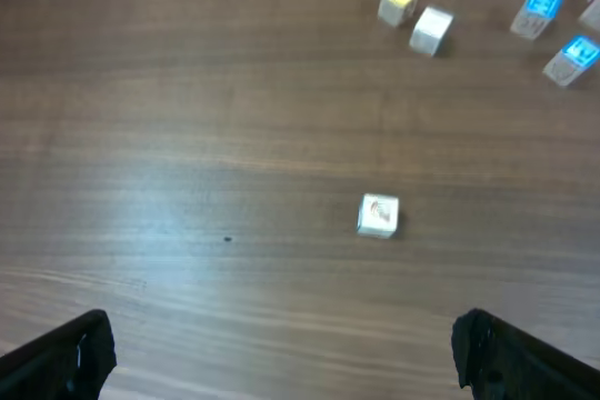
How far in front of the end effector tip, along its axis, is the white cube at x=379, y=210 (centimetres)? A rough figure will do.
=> 21 cm
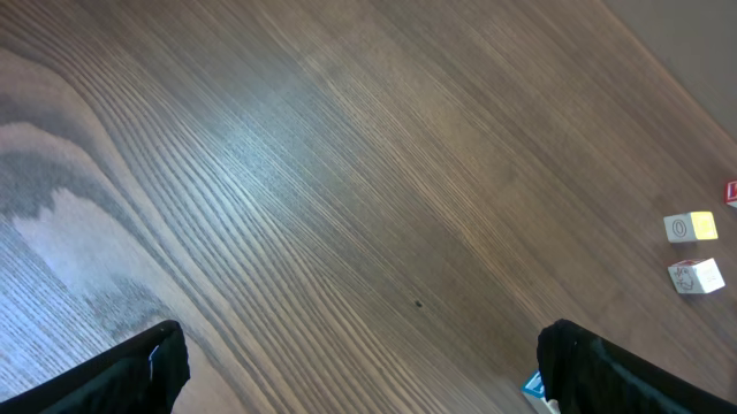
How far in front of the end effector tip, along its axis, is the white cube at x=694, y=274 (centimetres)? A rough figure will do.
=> 24 cm
